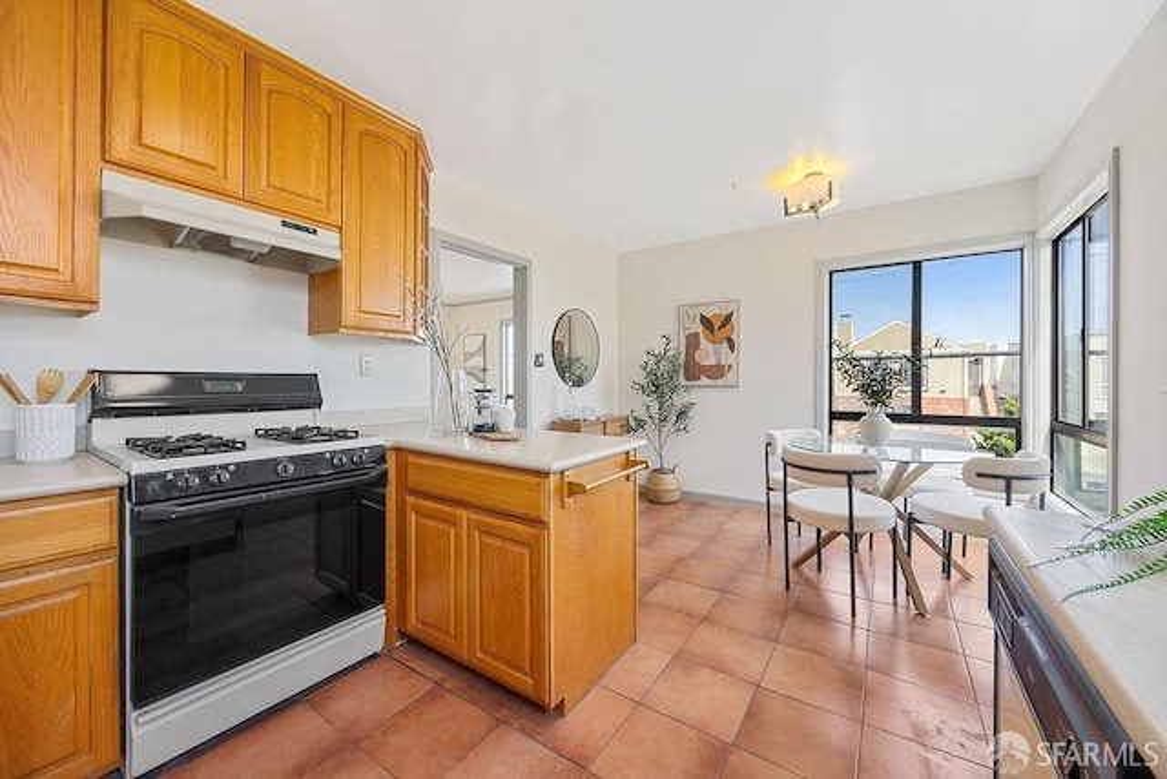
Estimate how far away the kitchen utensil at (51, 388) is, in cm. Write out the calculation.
Edges: (49, 368), (49, 403)
True span ≈ 12.1 cm
Span in the image = 403 - 368 = 35 px
Focal length ≈ 470 px
Distance = focal length × true span / span in the image = 470 × 12.1 / 35 = 162.5 cm
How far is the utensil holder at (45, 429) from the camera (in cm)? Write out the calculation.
Edges: (14, 432), (76, 432)
True span ≈ 20.2 cm
Span in the image = 76 - 14 = 62 px
Distance = focal length × true span / span in the image = 470 × 20.2 / 62 = 153.1 cm
